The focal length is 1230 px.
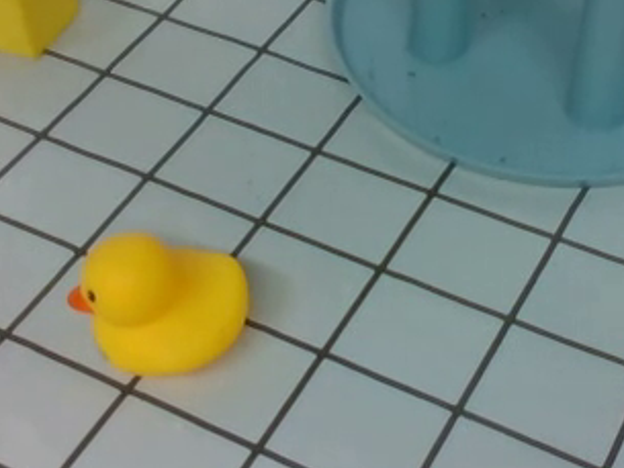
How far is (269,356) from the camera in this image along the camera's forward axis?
352 millimetres

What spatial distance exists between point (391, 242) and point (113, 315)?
89 mm

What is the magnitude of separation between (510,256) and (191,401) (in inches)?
4.08

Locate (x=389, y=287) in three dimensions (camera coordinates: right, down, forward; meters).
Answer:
(0.023, 0.016, 0.364)

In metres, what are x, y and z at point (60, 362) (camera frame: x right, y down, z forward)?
(-0.071, 0.036, 0.356)

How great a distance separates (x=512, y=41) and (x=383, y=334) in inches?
5.00

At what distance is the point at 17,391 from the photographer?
0.351 metres

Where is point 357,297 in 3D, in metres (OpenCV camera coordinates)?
(0.013, 0.019, 0.363)

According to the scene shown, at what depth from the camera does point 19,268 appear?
1.243 ft

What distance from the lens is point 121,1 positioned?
459 millimetres

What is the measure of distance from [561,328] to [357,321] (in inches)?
2.32

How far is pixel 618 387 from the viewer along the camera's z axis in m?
0.338

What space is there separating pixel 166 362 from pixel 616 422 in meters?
0.124

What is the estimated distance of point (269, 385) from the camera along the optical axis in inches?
13.64

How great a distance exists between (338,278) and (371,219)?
2.5 centimetres

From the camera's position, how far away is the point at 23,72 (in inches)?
17.17

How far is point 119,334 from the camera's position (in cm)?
34.3

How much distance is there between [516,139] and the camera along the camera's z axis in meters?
0.394
